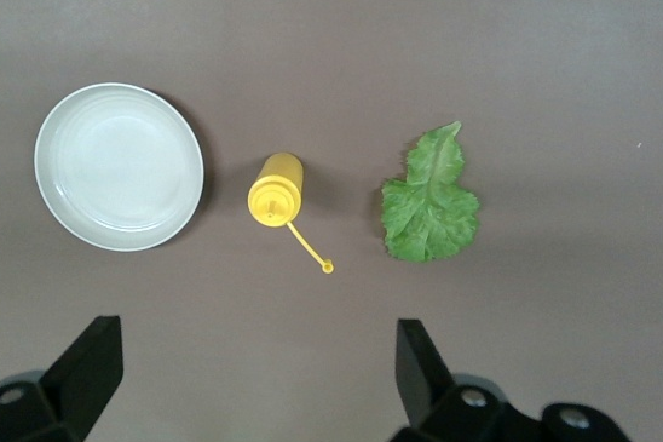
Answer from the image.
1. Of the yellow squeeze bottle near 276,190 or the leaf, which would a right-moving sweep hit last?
the leaf
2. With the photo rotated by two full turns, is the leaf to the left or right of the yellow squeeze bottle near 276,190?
right
